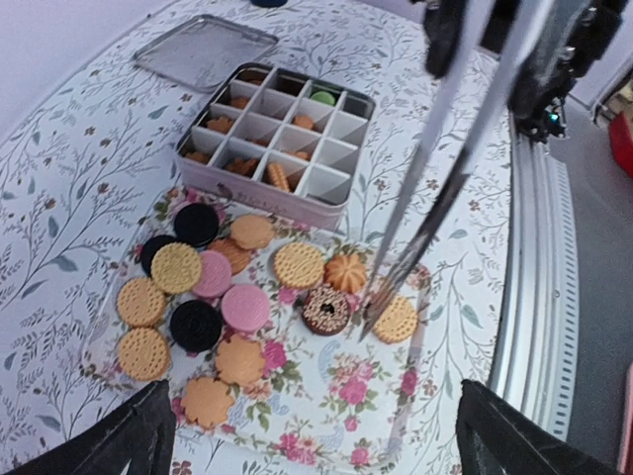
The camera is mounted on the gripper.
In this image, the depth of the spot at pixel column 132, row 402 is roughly 8 cm.
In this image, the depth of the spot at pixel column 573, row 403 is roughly 29 cm.
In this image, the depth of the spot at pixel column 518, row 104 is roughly 8 cm.
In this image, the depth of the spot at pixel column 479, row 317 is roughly 33 cm.
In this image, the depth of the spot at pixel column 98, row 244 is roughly 31 cm.
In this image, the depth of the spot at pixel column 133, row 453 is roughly 7 cm.
